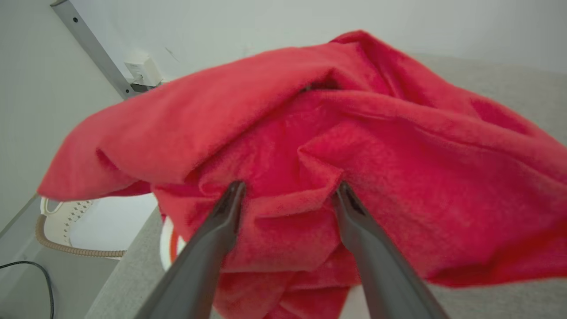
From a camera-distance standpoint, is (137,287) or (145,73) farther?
(145,73)

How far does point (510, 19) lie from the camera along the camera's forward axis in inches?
14.54

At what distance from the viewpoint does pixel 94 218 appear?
0.502 meters

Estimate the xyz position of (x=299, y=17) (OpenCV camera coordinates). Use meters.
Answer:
(0.040, -0.310, 0.491)

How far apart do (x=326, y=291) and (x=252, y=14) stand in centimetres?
58.5

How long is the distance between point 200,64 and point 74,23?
32.2cm

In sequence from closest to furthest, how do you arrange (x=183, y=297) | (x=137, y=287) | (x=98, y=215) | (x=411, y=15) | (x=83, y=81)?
(x=183, y=297)
(x=137, y=287)
(x=411, y=15)
(x=98, y=215)
(x=83, y=81)

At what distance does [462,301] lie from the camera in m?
0.099

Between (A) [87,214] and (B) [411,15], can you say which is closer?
(B) [411,15]

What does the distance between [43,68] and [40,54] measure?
3.3 cm

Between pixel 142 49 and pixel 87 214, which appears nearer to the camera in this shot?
pixel 87 214

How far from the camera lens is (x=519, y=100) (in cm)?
17.1

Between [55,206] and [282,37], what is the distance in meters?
0.641

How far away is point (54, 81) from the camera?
1.763 feet

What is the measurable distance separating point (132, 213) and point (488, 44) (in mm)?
842

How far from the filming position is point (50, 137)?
565 mm

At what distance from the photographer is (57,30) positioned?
0.510 m

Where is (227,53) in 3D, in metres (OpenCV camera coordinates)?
(-0.158, -0.291, 0.635)

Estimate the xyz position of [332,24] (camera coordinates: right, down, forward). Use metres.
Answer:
(0.112, -0.287, 0.482)

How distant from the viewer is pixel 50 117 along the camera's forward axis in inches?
21.72

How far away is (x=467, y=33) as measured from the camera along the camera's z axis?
0.411m

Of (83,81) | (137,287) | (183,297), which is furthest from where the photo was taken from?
(83,81)

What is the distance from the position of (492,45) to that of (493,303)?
0.532 meters
